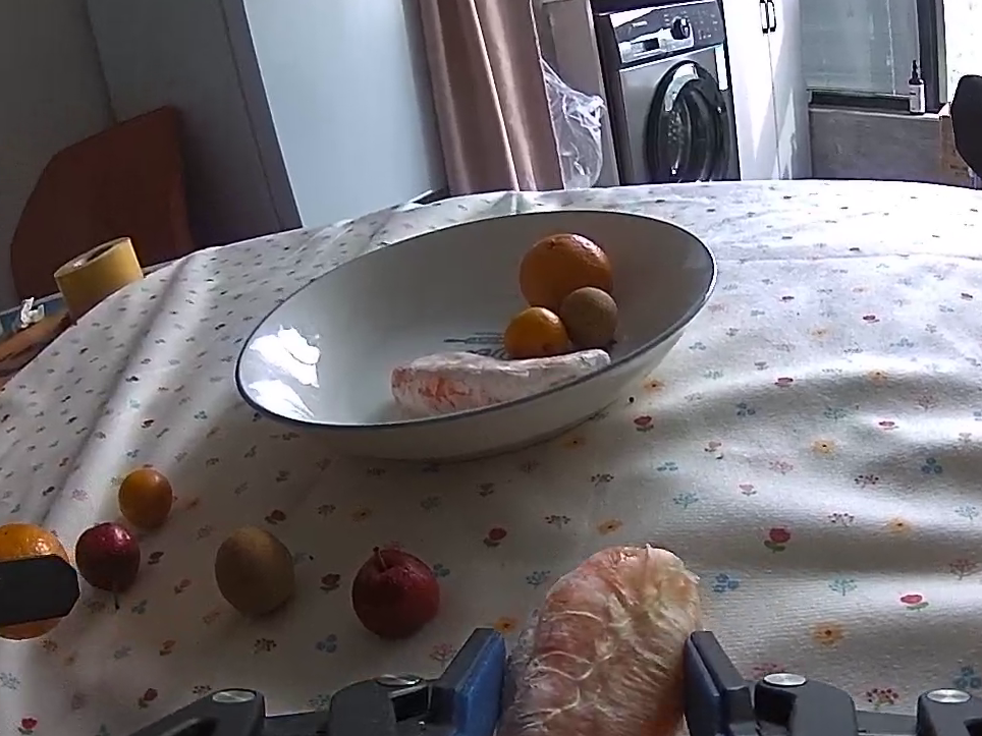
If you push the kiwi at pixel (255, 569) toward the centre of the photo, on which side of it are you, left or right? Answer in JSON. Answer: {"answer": "left"}
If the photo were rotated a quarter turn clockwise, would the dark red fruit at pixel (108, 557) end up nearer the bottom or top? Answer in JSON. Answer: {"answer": "top"}
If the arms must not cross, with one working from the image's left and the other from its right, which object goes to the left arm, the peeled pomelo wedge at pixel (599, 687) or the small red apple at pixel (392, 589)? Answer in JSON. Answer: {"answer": "the small red apple"}
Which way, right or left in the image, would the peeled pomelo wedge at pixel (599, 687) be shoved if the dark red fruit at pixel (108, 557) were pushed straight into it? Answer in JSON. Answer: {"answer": "right"}
